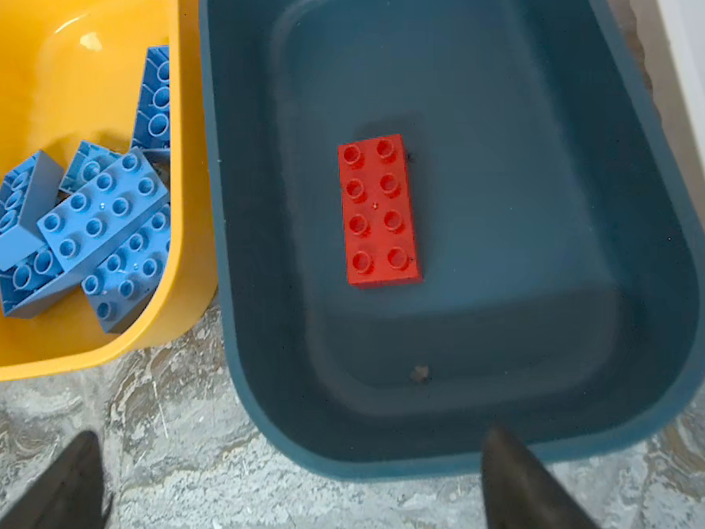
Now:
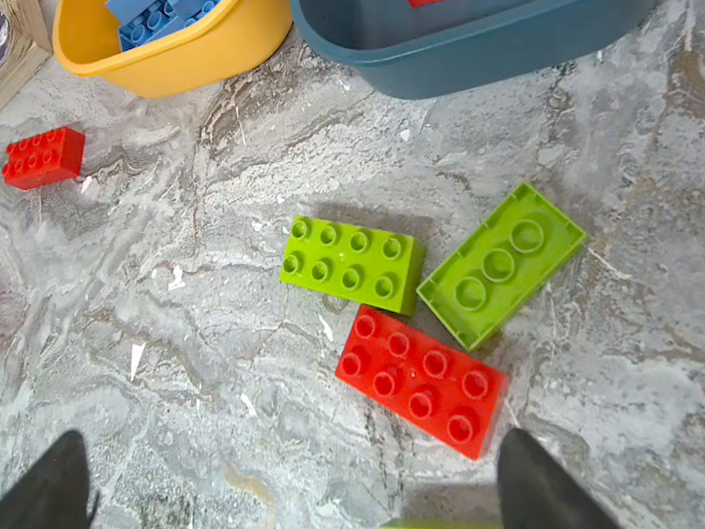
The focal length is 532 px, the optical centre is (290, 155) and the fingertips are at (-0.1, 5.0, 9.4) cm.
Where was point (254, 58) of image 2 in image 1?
[175, 331]
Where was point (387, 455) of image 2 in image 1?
out of view
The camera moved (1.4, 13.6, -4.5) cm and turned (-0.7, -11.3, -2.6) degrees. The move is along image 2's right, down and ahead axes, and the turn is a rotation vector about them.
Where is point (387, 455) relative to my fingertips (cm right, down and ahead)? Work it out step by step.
In image 1: out of view, so can't triangulate
Depth ~ 22.8 cm
Right of the camera ~ 4.2 cm
Down from the camera ~ 12.1 cm
Offset = (right, down, depth) - fingertips = (4.2, 12.1, 22.8) - (-0.1, 5.0, 9.4) = (4.3, 7.1, 13.4) cm
Between the fingers? no
